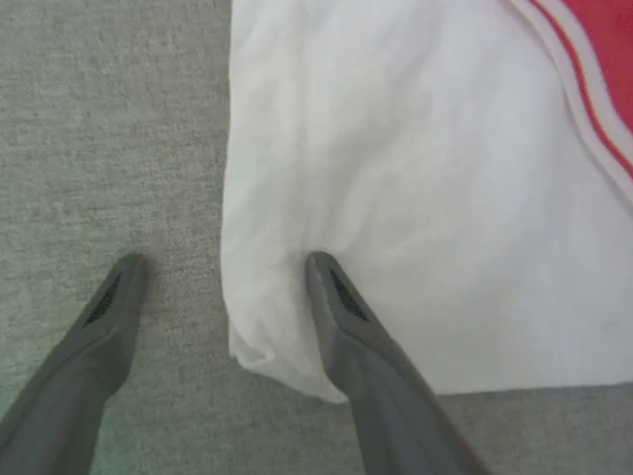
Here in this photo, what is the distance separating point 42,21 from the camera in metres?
0.090

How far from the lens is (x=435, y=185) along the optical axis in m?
0.111

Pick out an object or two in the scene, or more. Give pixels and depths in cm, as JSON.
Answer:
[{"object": "white cloth", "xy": [407, 190], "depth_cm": 10.9}]

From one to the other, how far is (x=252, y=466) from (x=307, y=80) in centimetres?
9.1

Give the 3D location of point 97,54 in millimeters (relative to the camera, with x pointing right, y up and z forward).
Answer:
(-53, 45, 93)

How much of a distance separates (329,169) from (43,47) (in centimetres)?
7.6

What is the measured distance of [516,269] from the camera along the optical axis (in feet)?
0.379

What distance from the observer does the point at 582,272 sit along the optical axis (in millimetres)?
122

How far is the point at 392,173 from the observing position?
0.108 m

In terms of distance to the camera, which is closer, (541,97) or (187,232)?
(187,232)

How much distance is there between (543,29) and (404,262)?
0.250ft

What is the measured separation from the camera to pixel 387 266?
0.350 ft

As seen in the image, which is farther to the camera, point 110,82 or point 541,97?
point 541,97

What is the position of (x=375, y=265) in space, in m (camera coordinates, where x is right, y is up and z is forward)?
(0.014, -0.007, 0.106)

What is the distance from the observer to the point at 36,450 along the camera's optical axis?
0.177 feet

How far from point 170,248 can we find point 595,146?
0.116 m

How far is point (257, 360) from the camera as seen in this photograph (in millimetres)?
95

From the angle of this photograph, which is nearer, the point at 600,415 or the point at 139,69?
the point at 139,69
